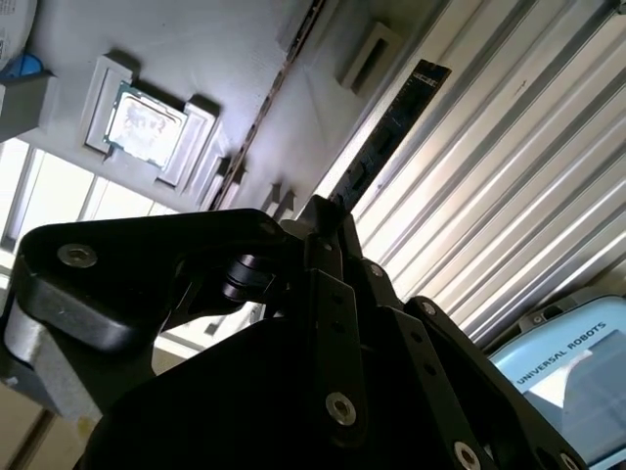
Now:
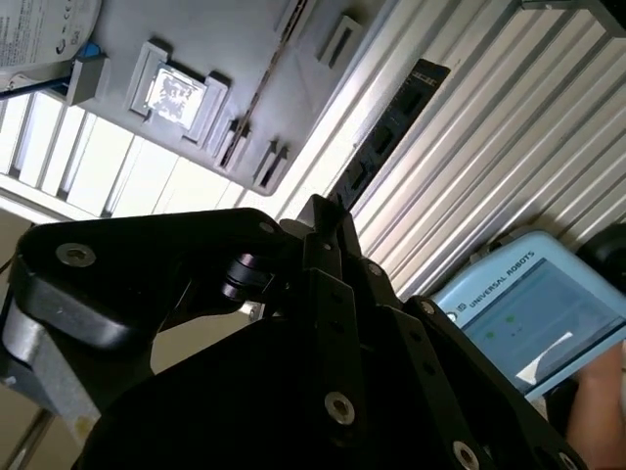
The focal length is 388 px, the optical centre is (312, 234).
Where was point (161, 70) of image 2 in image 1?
[125, 95]
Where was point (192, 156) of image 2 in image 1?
[170, 202]
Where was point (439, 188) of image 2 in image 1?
[485, 240]
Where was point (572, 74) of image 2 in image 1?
out of view
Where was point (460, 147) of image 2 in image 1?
[515, 191]
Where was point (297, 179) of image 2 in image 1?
hidden
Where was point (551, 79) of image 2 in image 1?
out of view
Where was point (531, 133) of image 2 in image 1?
[609, 174]
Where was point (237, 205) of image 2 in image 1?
hidden
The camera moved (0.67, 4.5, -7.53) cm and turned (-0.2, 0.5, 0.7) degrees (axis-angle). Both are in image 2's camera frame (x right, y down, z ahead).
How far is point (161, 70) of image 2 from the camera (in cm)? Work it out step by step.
Match in image 1: (125, 95)
Lens distortion: small
With the camera's turn undone = (125, 95) rotated by (0.2, -0.5, -0.7) degrees = (119, 95)
Disparity in x = 119 − 161 = -42 px
Pixels from centre = 119 − 312 = -193 px
Depth = (focal length × move right − pixels from centre × move ahead) / disparity = (388 × 0.67 − (-193) × (-7.53)) / (-42) = (259.96 − 1453.29) / (-42) = -1193.33 / (-42) = 28.4 cm
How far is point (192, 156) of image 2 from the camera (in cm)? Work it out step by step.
Match in image 1: (170, 202)
Lens distortion: small
With the camera's turn undone = (170, 202) rotated by (0.2, -0.5, -0.7) degrees = (166, 202)
Disparity in y = 202 − 156 = 46 px
Pixels from centre = 202 − 234 = -32 px
Depth = (focal length × move down − pixels from centre × move ahead) / disparity = (388 × 4.5 − (-32) × (-7.53)) / 46 = (1746 − 240.96) / 46 = 1505.04 / 46 = 32.7 cm
